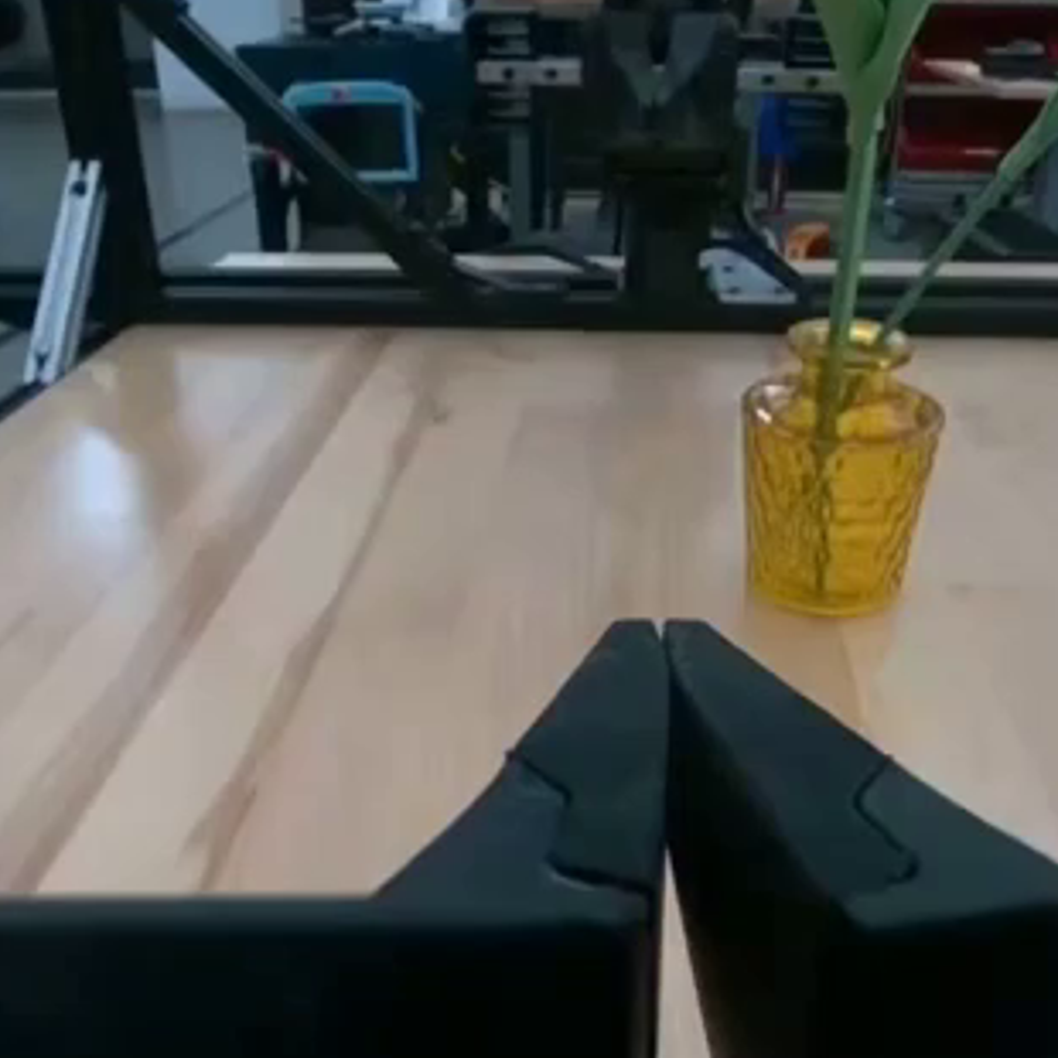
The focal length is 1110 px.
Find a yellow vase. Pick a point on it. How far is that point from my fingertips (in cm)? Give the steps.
Where the fingertips would meet: pixel (668, 660), depth ≈ 10.9 cm
Yellow vase: pixel (834, 479), depth ≈ 39.0 cm
Forward = object depth - fingertip depth = 39.0 - 10.9 = 28.1 cm
Right of the fingertips ≈ 8.6 cm
Down from the fingertips ≈ -1.6 cm
Distance = √(forward² + right² + down²) = √(28.1² + 8.6² + (-1.6)²) = 29.4 cm
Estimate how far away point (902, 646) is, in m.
0.395
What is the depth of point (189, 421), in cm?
58.9
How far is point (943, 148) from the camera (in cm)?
369.0
